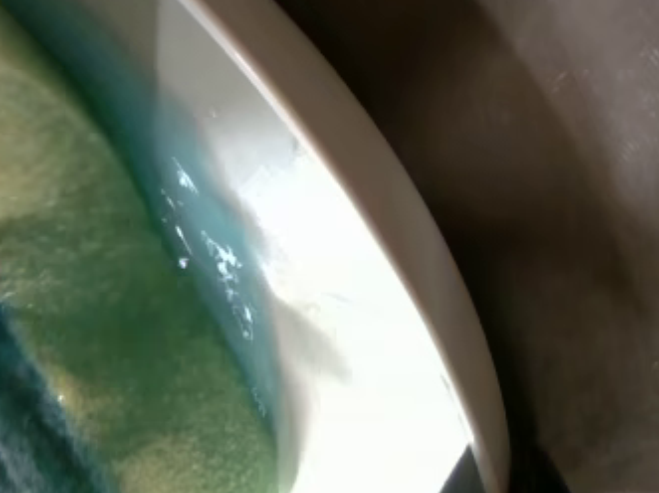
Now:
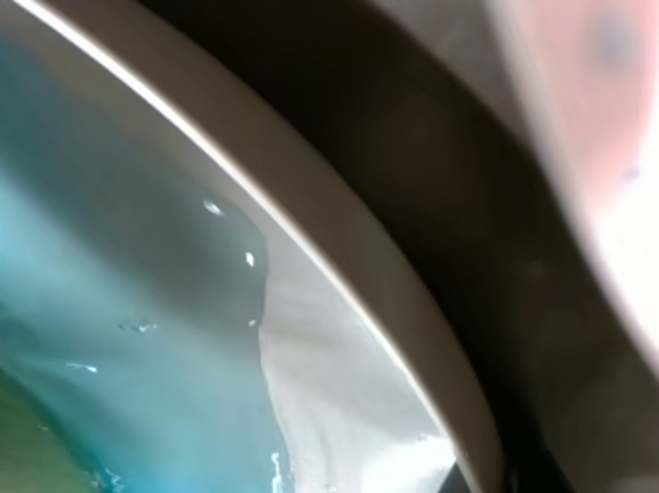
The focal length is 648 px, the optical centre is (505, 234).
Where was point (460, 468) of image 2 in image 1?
on the gripper
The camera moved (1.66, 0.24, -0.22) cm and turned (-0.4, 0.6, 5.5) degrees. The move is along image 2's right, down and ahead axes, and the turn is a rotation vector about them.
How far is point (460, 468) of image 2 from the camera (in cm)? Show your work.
Match in image 1: it moves with the camera, so can't triangulate
Estimated depth ≈ 8.0 cm
